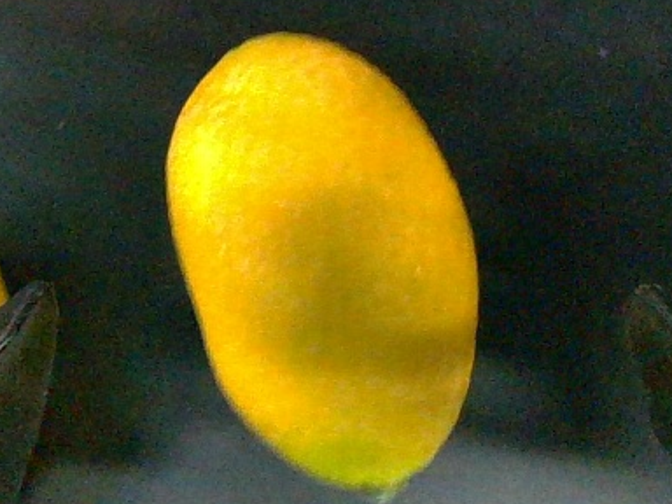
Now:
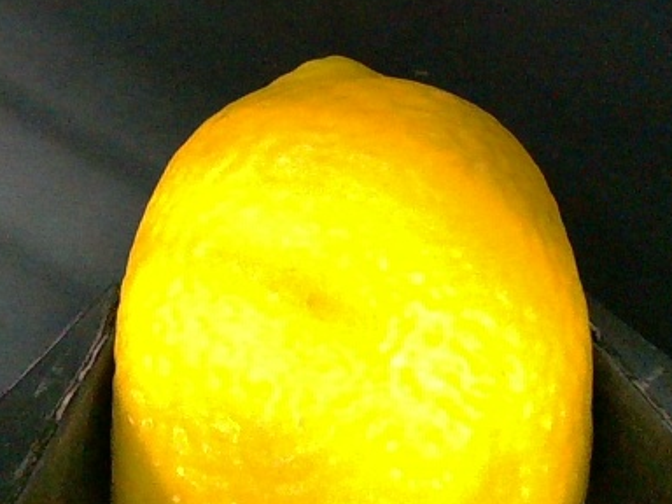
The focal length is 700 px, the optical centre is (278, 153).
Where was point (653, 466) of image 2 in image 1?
on the gripper
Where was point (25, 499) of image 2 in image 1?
on the gripper
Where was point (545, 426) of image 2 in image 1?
moved
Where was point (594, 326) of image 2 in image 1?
on the gripper
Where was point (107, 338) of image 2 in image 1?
on the gripper
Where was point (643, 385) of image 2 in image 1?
on the gripper
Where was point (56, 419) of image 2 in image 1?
on the gripper
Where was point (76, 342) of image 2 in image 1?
on the gripper
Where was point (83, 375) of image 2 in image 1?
on the gripper
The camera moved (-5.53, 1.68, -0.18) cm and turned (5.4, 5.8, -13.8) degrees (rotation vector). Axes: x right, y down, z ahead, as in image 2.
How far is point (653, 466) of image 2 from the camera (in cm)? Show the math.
In image 1: it moves with the camera, so can't triangulate
Depth by eye ≈ 7.0 cm
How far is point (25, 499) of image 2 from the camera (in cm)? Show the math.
In image 1: it moves with the camera, so can't triangulate
Depth by eye ≈ 6.3 cm
